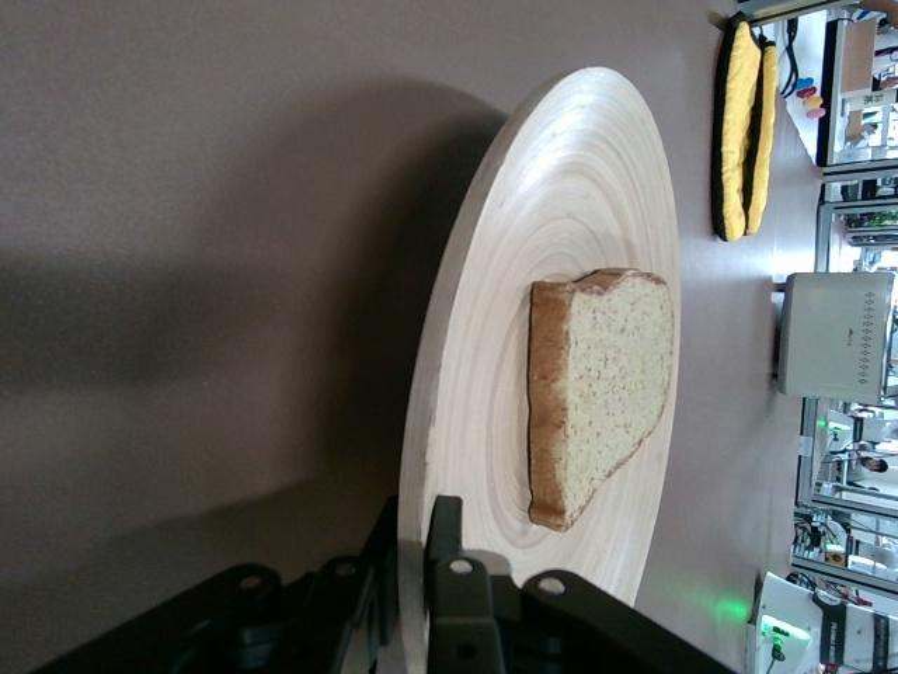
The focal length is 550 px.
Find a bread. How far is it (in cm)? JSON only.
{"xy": [595, 393], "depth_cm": 26.2}
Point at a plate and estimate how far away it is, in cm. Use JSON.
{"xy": [535, 239], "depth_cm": 23.3}
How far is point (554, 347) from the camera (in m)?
0.236
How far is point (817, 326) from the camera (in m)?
1.034
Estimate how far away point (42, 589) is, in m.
0.125
